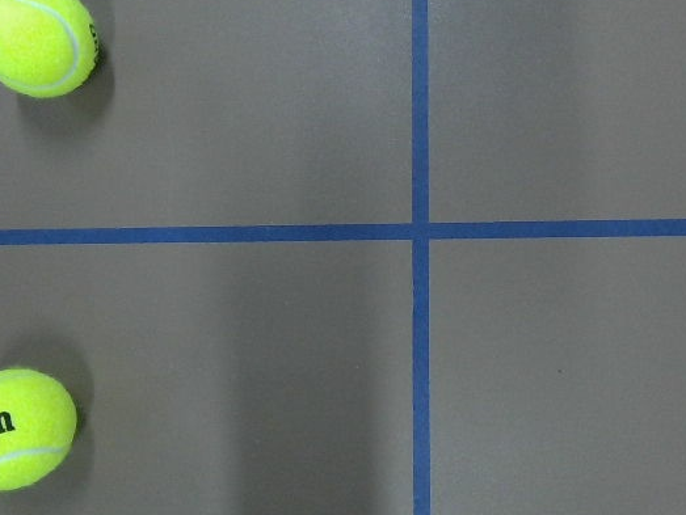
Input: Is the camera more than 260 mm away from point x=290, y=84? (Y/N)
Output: Y
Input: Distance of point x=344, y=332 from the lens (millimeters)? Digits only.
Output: 375
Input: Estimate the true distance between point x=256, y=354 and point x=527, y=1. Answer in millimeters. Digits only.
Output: 277
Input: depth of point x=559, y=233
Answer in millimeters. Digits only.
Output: 360
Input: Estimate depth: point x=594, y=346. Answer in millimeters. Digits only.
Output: 354
